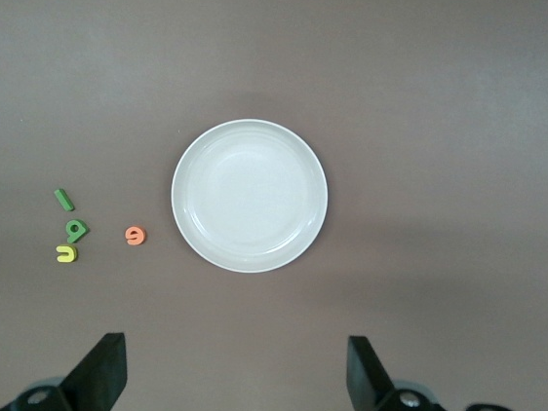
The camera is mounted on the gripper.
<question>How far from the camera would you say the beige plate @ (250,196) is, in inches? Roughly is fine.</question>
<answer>From the lens, the beige plate @ (250,196) is about 20 in away.</answer>
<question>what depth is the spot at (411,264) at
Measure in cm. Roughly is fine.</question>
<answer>Along the camera's viewing axis, the spot at (411,264) is 52 cm out.</answer>
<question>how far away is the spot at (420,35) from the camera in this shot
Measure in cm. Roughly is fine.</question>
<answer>Looking through the camera, the spot at (420,35) is about 47 cm away.</answer>
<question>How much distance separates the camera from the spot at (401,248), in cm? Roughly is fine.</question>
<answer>The spot at (401,248) lies at roughly 52 cm from the camera.</answer>
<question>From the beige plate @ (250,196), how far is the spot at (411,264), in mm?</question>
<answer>A string stretched from the beige plate @ (250,196) to the spot at (411,264) would measure 240 mm.</answer>
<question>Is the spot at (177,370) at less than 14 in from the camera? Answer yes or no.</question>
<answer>No.</answer>
